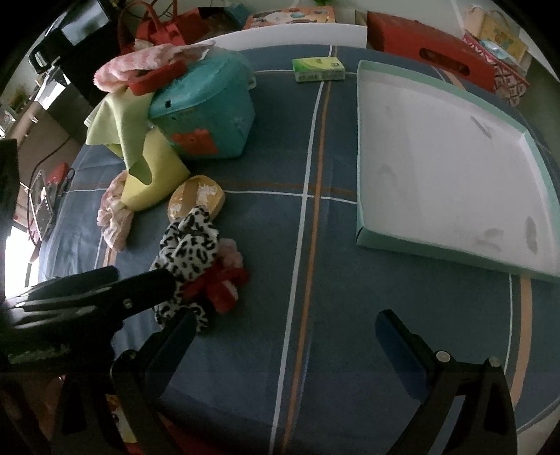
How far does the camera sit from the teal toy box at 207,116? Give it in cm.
roughly 13.3 centimeters
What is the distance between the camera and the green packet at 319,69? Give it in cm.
roughly 19.6 centimeters
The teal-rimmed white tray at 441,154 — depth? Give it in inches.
roughly 6.0 inches
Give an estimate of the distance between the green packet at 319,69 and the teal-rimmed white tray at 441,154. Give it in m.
roughly 0.174 meters
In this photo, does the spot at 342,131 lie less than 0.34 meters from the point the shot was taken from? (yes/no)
yes
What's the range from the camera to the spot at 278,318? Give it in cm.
roughly 13.5 centimeters
